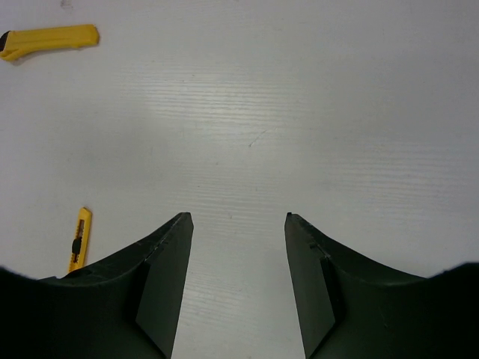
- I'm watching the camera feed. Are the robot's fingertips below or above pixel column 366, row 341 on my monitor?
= above
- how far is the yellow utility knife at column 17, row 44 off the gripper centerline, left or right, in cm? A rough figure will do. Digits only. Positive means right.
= -25
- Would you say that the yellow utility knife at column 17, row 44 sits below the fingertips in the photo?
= no
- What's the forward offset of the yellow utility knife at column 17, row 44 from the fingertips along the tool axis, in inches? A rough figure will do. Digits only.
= 10
